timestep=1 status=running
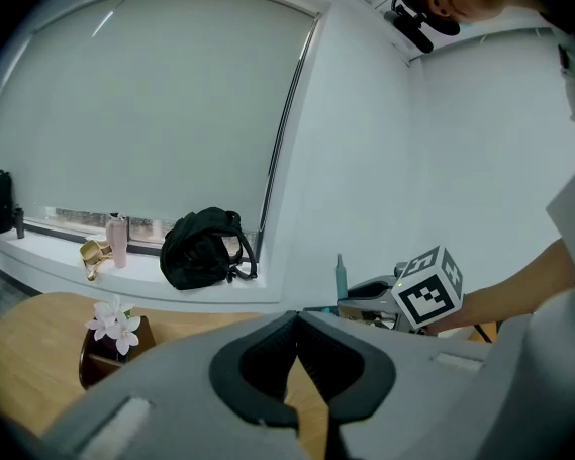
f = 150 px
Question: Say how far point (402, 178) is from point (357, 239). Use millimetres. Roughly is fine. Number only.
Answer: 655

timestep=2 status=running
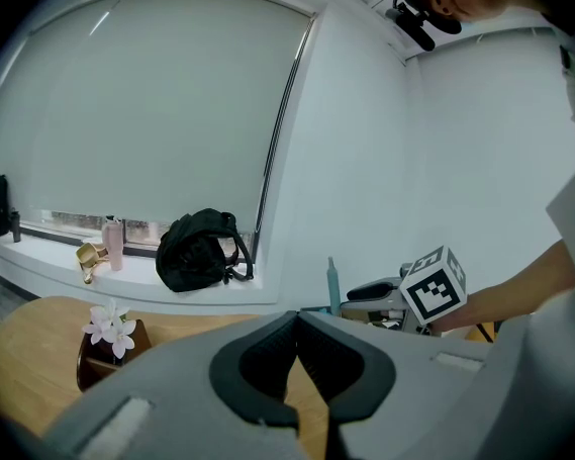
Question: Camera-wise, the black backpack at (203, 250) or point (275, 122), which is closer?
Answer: black backpack at (203, 250)

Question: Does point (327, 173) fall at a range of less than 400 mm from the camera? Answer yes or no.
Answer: No.

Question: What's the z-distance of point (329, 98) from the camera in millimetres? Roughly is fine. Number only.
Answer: 690

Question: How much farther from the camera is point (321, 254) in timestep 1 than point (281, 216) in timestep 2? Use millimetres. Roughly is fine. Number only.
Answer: 134

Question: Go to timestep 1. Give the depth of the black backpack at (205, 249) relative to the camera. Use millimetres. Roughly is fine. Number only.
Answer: 579

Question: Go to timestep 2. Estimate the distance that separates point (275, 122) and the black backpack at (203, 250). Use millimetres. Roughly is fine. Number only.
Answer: 813

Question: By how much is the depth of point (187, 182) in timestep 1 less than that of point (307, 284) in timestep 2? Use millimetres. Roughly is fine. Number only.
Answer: 149

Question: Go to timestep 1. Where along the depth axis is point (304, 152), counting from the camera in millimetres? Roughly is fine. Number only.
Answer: 685

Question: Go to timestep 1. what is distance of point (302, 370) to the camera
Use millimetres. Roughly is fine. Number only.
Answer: 278

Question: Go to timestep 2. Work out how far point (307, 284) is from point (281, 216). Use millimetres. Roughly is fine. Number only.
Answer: 440

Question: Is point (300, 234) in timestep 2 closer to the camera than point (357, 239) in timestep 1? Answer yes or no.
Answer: Yes.

